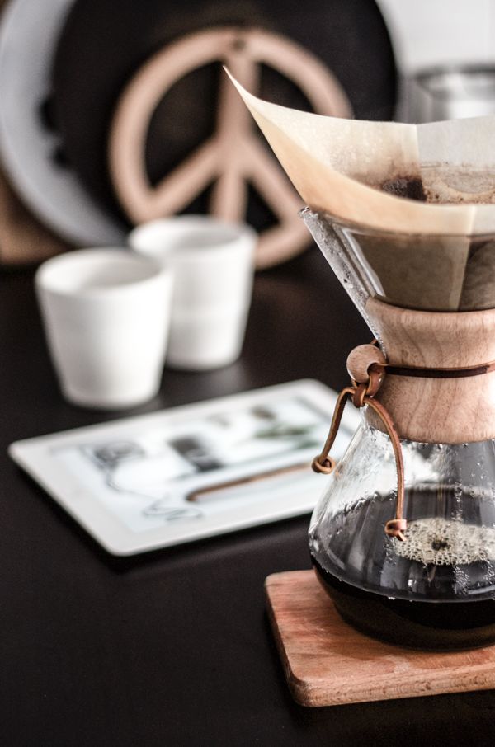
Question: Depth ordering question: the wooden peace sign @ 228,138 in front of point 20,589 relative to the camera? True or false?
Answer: False.

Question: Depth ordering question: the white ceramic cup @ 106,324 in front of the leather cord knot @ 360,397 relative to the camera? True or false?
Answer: False.

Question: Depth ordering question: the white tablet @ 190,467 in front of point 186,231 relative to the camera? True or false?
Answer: True.

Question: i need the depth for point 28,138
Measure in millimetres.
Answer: 1424

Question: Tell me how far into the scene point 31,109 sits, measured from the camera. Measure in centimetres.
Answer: 142.6

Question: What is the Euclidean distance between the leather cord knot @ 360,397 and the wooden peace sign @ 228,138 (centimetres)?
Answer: 65.1

